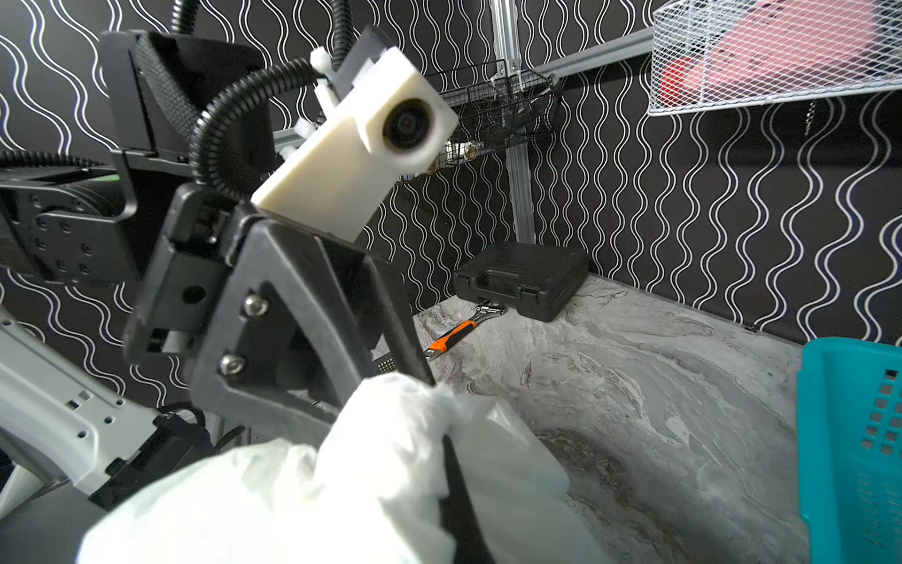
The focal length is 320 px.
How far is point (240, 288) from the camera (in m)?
0.104
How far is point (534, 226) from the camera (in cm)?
85.9
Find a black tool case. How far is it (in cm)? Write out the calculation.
Pixel: (531, 277)
Opposite edges: (453, 274), (579, 286)
Size in the image = √((579 − 453)² + (286 − 274)²) = 127 px
Actual size ≈ 26.5 cm
Depth = focal length × actual size / size in the image = 320 × 26.5 / 127 = 66.8 cm
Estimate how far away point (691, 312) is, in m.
0.528
